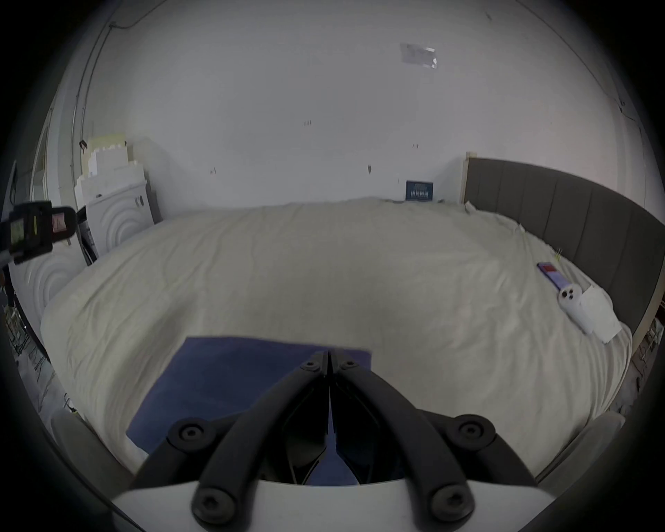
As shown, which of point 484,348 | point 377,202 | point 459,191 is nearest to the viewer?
point 484,348

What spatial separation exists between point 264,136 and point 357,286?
1.065 m

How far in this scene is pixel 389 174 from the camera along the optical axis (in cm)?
102.0

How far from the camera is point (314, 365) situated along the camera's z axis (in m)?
0.086

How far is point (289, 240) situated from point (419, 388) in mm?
466

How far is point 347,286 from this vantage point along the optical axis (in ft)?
1.142

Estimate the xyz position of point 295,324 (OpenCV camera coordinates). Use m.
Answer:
(-0.054, 0.083, 0.275)

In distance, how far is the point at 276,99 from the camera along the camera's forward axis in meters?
0.816

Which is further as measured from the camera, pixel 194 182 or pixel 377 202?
pixel 194 182

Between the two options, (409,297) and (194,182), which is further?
(194,182)

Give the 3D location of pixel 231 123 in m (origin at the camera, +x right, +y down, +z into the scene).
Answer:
(-0.606, -0.856, 0.874)

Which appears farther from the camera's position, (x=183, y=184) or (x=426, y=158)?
(x=183, y=184)

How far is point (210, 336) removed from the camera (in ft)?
0.795

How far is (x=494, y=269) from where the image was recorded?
35.6 cm

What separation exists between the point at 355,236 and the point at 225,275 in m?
0.347

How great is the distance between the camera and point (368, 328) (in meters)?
0.265

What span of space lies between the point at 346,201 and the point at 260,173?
21.21 inches

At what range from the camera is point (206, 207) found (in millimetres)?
1136

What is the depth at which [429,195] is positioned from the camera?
106.2 cm

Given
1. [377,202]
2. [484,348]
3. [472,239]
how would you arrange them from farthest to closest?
[377,202] > [472,239] > [484,348]

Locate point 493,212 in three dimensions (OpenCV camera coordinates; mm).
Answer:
(745, -251, 692)

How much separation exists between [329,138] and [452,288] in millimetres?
994

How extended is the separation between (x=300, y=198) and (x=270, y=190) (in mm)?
191
